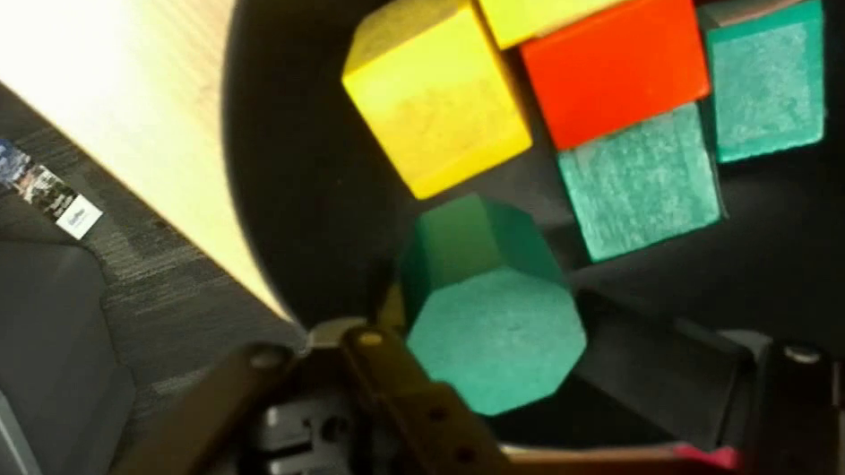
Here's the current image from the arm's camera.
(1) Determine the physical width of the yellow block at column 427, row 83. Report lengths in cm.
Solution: 3.3 centimeters
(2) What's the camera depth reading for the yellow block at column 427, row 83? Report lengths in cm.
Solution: 14.5 centimeters
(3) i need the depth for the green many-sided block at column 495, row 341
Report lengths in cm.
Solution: 14.6 centimeters
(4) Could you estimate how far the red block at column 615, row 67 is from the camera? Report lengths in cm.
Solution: 14.4 centimeters
